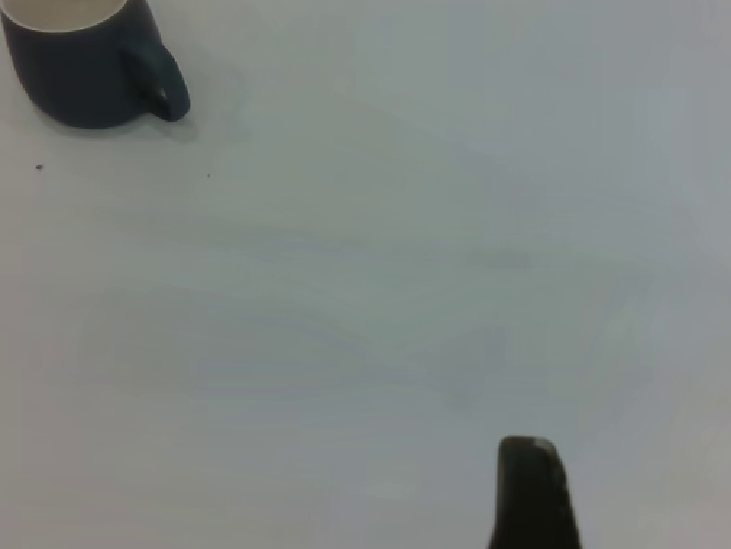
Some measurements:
viewer distance to pixel (572, 115) ... 24.2 inches
distance camera to the grey cup ... 21.3 inches
pixel (602, 513) camera distance ... 18.7 inches
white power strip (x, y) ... not in the image
